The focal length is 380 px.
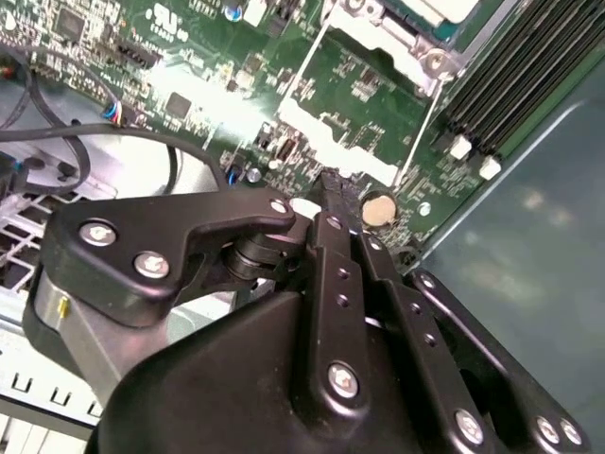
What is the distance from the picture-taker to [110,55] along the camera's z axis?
18.1 centimetres

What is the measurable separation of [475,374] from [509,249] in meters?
0.12

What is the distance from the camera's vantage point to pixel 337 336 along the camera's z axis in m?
0.07

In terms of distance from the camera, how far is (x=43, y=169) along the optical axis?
0.23m

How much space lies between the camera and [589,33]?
0.17 m

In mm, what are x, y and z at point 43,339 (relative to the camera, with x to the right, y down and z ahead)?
(-53, 23, 76)

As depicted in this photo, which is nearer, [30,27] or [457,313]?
[457,313]

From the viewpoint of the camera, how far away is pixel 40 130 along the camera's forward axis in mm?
182

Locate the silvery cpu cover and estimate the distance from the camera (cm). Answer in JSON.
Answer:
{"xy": [397, 49], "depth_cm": 16.9}

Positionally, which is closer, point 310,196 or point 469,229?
point 310,196

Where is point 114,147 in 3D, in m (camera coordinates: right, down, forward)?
(-0.109, -0.046, 0.219)

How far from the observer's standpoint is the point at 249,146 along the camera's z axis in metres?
0.20

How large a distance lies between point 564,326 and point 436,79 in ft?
0.61

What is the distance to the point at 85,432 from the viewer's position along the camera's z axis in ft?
0.65

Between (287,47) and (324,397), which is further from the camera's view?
(287,47)

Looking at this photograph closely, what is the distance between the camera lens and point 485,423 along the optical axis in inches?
2.72

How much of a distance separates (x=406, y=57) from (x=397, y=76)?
1.3cm

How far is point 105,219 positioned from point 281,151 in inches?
4.94
